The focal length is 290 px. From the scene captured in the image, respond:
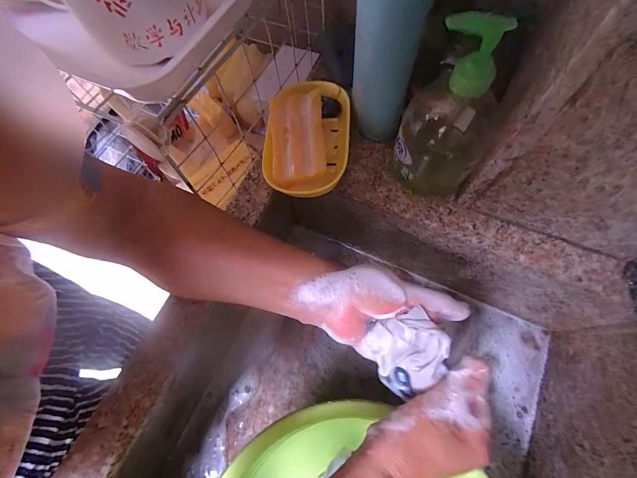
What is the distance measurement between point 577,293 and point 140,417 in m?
0.481

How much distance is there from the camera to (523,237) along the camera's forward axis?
31.5 cm

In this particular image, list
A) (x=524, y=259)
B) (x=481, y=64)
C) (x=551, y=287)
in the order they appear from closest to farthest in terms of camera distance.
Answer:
(x=481, y=64), (x=524, y=259), (x=551, y=287)

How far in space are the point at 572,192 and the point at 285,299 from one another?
263 millimetres

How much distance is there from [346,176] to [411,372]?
8.47 inches

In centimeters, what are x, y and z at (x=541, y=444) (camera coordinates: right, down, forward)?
(29.8, 27.4, 39.4)

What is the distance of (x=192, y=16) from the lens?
24.1 centimetres

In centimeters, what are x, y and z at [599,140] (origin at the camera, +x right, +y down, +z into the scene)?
(19.3, -6.8, 20.2)

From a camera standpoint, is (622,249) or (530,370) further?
(530,370)

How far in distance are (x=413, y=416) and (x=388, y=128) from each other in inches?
12.04

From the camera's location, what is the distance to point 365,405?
13.37 inches

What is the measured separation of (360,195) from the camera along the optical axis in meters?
0.343

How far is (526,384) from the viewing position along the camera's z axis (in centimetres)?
44.5

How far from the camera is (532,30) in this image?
30.0 cm

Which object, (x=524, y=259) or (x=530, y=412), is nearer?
(x=524, y=259)

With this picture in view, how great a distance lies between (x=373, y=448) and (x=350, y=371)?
0.798ft

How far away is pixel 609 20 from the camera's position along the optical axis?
150 mm

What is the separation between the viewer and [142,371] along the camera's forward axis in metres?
0.282

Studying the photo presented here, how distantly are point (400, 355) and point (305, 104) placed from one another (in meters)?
0.283

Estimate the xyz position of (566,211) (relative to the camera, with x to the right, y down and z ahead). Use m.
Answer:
(0.230, -0.025, 0.274)

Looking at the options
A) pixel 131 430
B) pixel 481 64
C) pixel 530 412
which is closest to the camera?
pixel 481 64

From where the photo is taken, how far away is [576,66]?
0.172m

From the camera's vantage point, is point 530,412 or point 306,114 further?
point 530,412
